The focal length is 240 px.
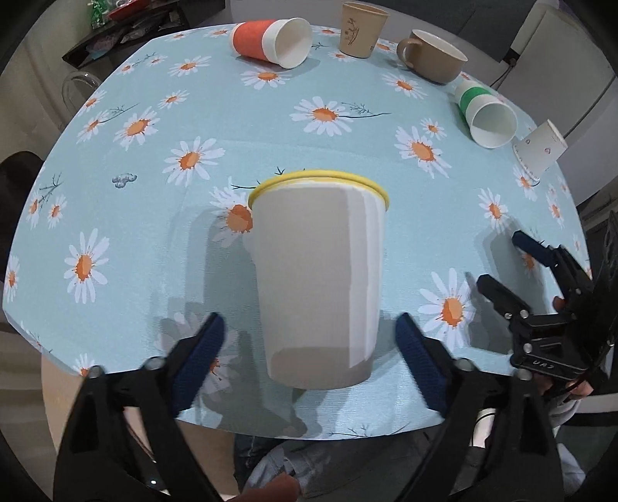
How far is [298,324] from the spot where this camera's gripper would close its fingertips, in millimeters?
39

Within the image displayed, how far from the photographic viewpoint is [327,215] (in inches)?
3.56

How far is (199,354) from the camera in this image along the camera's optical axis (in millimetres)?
82

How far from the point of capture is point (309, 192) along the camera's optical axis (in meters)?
0.090

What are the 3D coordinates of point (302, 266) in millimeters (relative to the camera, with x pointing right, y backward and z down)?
(-2, -91, 6)

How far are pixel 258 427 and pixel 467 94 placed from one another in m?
0.406

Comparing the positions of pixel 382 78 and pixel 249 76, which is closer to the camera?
pixel 249 76

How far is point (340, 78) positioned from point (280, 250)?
0.255 meters

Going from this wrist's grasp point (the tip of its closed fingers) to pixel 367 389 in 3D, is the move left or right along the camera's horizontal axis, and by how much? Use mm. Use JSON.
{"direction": "right", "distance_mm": 38}

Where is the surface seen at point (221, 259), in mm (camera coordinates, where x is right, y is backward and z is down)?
(-57, -149, 5)

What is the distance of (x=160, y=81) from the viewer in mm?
210

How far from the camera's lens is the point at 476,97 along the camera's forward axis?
0.192m

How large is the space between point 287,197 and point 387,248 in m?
0.099

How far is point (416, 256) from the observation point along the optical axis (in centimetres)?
16.5

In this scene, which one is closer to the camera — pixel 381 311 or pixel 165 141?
pixel 381 311

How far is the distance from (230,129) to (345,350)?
0.646 ft

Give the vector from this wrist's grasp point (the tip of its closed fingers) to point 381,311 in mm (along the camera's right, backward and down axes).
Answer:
(49, -19, 5)

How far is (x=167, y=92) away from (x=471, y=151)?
0.375m

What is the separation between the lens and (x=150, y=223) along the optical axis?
0.493 feet

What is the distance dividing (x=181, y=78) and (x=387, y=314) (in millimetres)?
345

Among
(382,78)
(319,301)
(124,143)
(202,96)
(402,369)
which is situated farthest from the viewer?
(382,78)

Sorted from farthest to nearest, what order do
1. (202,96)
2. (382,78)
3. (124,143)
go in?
(382,78), (202,96), (124,143)

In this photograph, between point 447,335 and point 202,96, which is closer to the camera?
point 447,335

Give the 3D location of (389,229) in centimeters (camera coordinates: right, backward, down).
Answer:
(6.0, -16.9, -1.6)

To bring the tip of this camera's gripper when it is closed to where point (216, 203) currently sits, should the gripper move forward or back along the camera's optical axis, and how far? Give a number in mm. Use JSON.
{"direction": "forward", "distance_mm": 30}

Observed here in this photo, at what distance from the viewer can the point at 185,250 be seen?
14.8 centimetres

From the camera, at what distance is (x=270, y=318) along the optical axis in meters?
0.099
